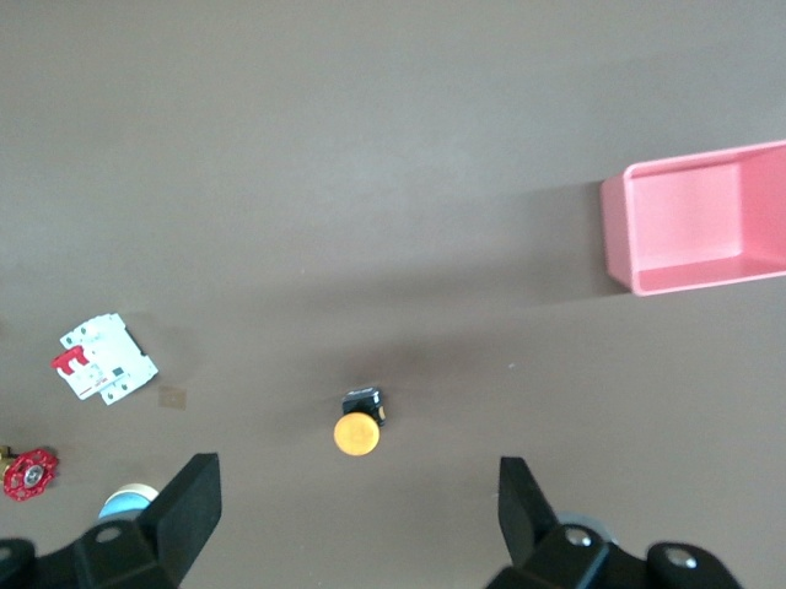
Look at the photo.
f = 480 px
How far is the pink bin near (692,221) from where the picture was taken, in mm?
~453 millimeters
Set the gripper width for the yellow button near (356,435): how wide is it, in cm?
~4 centimeters
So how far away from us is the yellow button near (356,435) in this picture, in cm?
~41 centimeters
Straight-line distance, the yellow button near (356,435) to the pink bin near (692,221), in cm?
~37 centimeters
